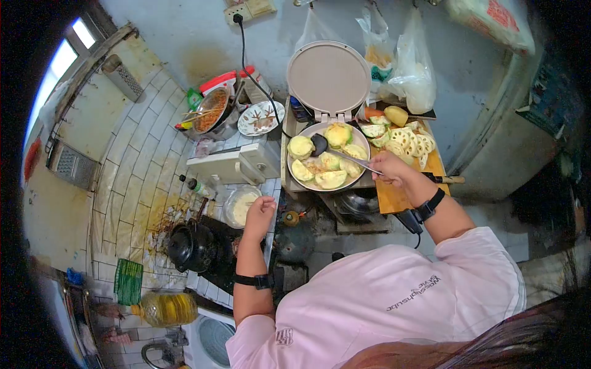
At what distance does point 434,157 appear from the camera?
556 mm

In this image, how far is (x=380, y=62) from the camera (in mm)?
489

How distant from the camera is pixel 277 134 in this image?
0.753 m

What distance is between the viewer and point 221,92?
64.1 cm

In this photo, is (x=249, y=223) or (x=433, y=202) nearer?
(x=433, y=202)

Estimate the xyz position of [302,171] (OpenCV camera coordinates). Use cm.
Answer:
(-2.4, -6.6, 60.0)

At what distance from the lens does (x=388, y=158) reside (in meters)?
0.437

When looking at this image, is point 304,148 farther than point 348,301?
Yes

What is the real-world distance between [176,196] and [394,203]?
92.6cm

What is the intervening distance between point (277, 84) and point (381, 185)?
23.95 inches

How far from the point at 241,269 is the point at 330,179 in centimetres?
35.8

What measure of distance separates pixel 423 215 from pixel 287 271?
909 mm

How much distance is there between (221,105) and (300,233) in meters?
0.852

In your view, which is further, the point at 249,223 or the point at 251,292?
the point at 249,223

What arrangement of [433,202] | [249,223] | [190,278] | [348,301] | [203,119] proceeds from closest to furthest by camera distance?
[348,301] < [433,202] < [249,223] < [203,119] < [190,278]

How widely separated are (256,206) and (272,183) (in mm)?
408

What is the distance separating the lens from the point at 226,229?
0.768m

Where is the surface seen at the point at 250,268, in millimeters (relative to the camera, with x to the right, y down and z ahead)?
(-138, 175, 399)

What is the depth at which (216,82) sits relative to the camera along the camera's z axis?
65.3cm

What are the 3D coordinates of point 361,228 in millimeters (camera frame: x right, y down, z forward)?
(377, 260, 1330)

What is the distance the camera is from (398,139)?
57.5 centimetres

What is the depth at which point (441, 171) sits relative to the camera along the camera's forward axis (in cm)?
53.5

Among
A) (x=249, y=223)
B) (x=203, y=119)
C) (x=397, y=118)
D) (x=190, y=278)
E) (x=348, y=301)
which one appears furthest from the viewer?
(x=190, y=278)
